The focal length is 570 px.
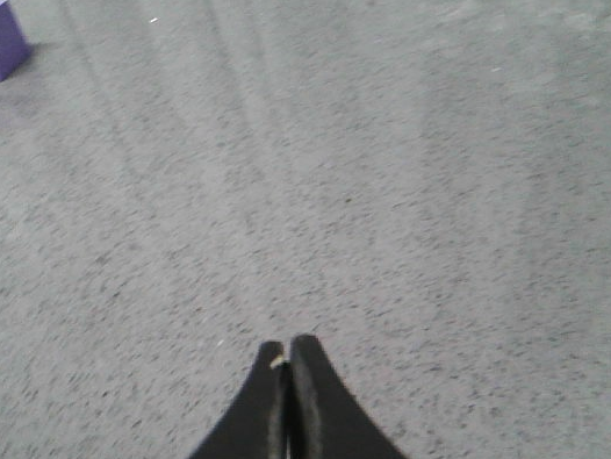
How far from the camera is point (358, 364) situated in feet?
0.979

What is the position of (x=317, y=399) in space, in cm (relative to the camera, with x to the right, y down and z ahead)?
(0.2, 2.6, 8.7)

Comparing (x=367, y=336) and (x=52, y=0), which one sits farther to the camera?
(x=52, y=0)

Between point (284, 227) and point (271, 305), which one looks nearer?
point (271, 305)

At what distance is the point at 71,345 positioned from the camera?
0.329m

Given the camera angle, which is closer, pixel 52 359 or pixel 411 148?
pixel 52 359

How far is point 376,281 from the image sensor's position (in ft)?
1.102

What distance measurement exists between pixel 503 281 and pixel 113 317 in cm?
22.7

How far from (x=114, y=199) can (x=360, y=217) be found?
18.4 cm

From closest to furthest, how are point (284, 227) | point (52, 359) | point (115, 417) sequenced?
point (115, 417), point (52, 359), point (284, 227)

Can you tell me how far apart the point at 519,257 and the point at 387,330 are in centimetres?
9.2

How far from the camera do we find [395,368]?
0.965 feet

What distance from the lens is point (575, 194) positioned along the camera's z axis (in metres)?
0.369

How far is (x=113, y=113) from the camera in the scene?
50.9cm

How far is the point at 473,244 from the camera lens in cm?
34.8

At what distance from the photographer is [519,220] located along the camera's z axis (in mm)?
358

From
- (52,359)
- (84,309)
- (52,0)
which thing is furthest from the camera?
(52,0)

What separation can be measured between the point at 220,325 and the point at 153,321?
0.041 m

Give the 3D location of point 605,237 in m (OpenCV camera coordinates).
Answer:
(0.174, 0.005, 0.341)

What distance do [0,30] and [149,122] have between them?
0.717ft

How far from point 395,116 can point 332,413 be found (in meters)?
0.393

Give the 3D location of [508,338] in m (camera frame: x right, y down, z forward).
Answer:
(0.104, 0.056, 0.300)

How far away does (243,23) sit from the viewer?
0.608 meters
